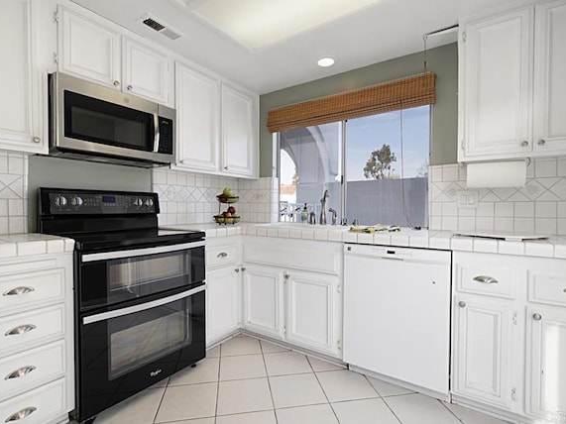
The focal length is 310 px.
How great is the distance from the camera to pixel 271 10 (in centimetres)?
205

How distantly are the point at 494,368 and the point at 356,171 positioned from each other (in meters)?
1.75

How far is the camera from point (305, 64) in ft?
8.56

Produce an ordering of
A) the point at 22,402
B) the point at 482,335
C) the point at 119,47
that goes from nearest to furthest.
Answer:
the point at 22,402, the point at 482,335, the point at 119,47

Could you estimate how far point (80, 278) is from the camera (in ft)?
5.04

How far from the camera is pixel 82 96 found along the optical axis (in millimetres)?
1813

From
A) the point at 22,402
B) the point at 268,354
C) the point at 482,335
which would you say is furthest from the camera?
the point at 268,354

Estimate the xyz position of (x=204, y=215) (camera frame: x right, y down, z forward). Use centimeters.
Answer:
(-79, 3, 308)

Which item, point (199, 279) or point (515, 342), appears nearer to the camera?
point (515, 342)

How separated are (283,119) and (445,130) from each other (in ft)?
4.87

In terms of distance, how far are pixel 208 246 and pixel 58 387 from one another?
3.86 ft

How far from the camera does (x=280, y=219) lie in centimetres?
336

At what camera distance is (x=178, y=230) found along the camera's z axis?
2.18 metres

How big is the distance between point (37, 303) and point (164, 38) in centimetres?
186

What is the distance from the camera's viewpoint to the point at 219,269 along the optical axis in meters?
2.45

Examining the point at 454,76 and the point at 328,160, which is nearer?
the point at 454,76

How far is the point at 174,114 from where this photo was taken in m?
2.37

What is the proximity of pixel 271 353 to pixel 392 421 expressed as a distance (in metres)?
1.03

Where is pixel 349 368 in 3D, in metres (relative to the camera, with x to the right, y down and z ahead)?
(0.47, 1.11, 2.18)

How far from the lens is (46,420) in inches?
57.1

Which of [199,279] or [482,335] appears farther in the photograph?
[199,279]

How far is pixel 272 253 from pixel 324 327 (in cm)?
69

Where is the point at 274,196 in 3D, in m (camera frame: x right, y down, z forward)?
(-0.10, -0.16, 3.27)
